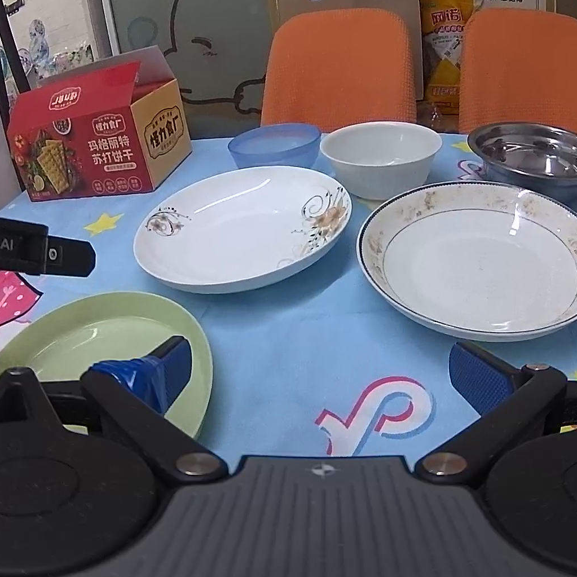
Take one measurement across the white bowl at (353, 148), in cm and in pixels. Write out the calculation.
Real span: about 9.0 cm
Opposite edges: (330, 161), (431, 161)
Span in pixels = 431 - 330 = 101 px
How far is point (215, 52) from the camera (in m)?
1.500
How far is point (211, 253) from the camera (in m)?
0.348
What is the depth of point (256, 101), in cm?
158.3
